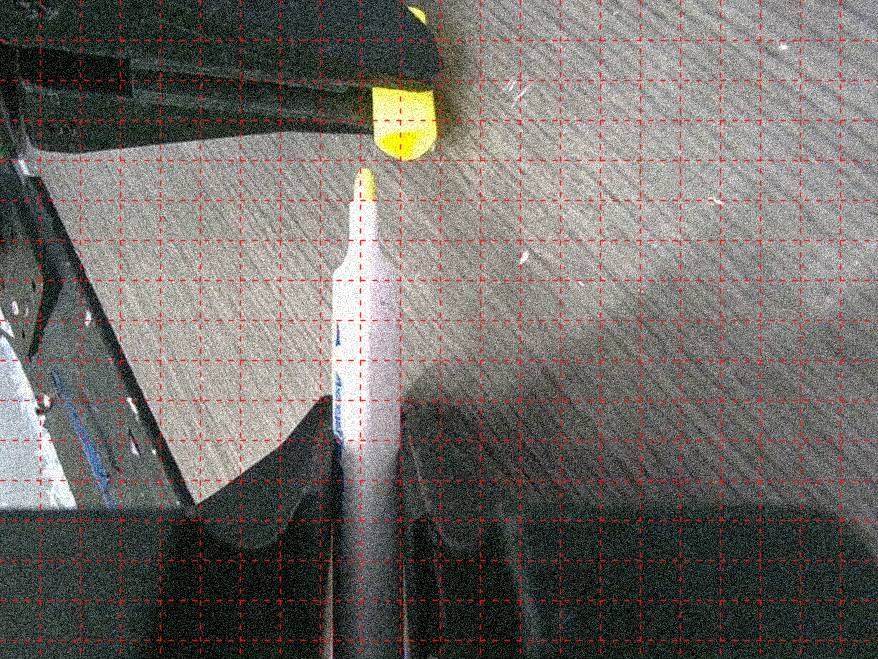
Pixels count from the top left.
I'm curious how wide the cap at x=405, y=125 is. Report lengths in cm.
1.3cm.
